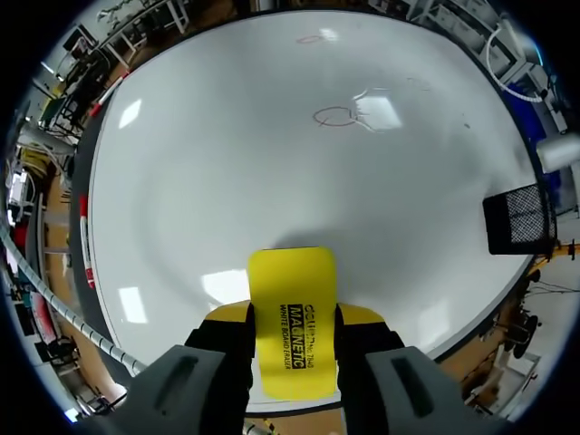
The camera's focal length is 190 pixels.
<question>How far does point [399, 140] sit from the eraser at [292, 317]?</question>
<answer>17.9 cm</answer>
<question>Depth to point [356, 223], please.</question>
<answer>14.8 cm</answer>
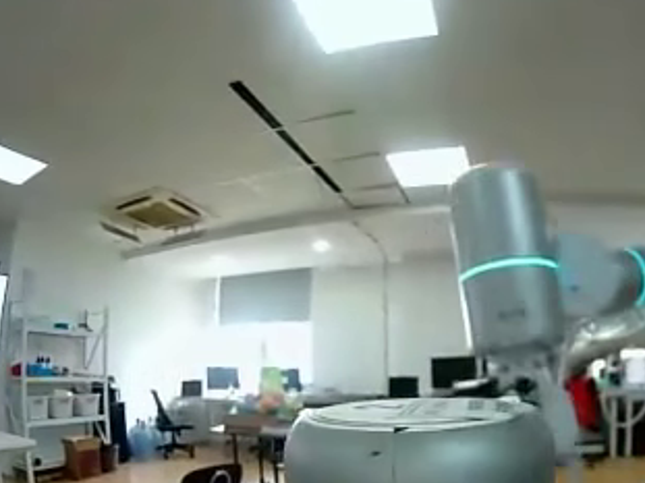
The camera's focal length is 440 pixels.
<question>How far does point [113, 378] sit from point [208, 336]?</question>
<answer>157.9 cm</answer>
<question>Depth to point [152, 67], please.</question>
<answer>225.8 cm</answer>
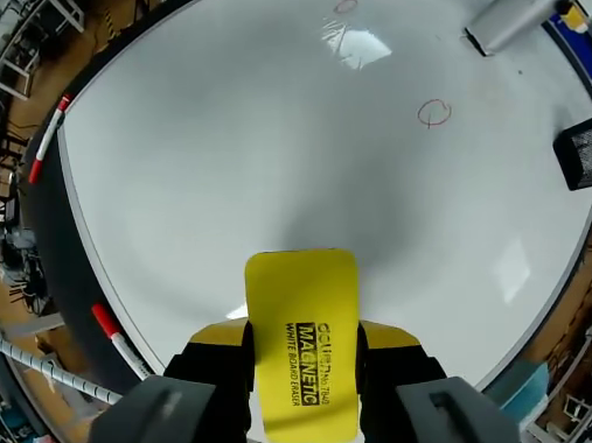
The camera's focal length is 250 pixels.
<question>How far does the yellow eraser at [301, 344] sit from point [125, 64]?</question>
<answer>34.5 cm</answer>
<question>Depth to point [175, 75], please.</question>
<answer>19.6 cm</answer>
